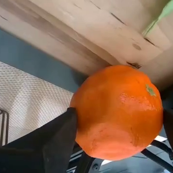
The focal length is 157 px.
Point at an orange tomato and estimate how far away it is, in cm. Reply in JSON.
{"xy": [118, 112], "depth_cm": 9.2}
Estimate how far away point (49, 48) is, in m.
0.109
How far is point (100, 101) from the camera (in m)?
0.095
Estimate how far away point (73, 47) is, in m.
0.112
